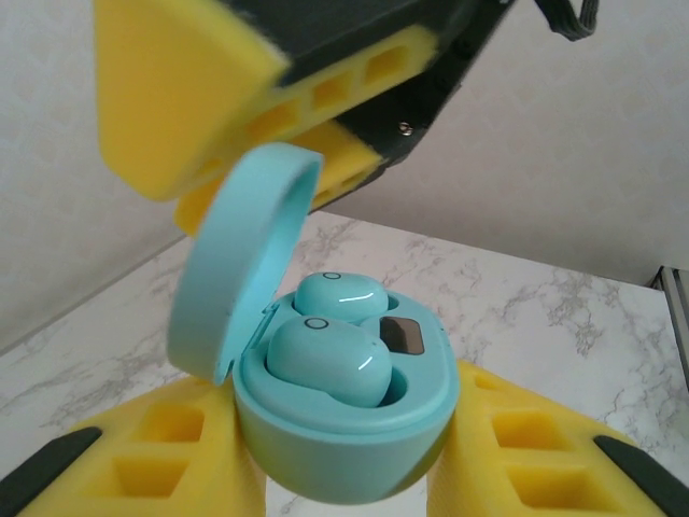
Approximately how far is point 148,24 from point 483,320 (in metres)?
0.531

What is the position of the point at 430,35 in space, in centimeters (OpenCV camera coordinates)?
(1.6, -4.0, 7.6)

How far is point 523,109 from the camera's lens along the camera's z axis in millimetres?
617

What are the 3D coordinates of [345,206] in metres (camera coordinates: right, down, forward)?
(0.007, -0.104, 0.851)

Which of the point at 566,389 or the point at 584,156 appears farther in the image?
the point at 584,156

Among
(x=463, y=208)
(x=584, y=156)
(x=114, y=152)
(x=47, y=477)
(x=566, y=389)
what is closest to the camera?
(x=47, y=477)

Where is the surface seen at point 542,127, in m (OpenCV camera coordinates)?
(0.296, -0.192, 0.619)

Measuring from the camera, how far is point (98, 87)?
7.0 centimetres

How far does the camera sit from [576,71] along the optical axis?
56.5cm

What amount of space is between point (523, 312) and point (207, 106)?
0.556 metres

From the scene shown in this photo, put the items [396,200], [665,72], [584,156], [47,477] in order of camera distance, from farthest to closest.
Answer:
[396,200]
[584,156]
[665,72]
[47,477]

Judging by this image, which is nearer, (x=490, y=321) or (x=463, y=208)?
(x=490, y=321)

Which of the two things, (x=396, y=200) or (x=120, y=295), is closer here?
(x=120, y=295)

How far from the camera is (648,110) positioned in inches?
21.72

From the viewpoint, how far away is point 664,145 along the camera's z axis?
563 mm

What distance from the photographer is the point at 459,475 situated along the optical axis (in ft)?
0.191

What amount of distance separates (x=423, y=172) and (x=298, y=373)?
0.713 m

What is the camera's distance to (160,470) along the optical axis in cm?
5.5

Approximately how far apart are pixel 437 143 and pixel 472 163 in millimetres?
65

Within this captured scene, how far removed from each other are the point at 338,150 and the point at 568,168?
0.615 metres

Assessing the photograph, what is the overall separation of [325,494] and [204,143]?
5.8cm

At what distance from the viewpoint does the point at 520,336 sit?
511 millimetres

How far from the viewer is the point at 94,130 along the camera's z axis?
548mm
